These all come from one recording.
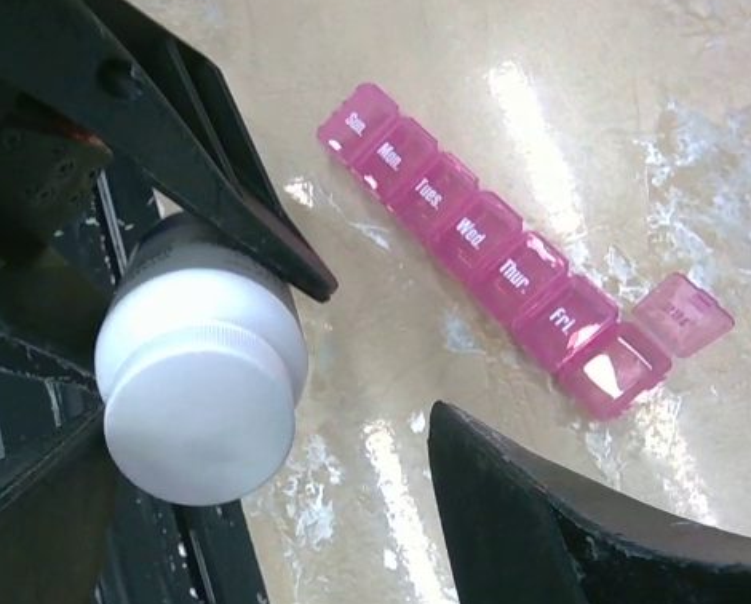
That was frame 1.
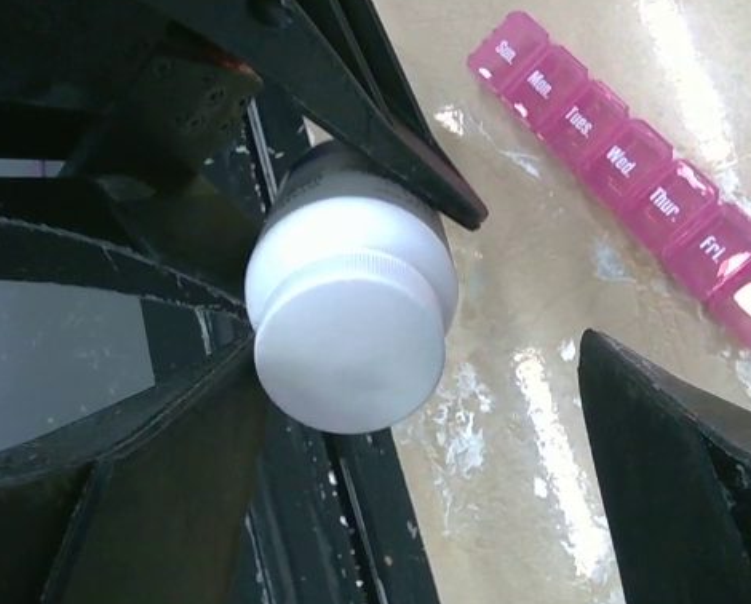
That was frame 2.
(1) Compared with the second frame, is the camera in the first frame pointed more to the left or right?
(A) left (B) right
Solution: (B) right
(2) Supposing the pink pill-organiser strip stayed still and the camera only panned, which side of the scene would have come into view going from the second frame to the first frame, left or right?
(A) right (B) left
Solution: (A) right
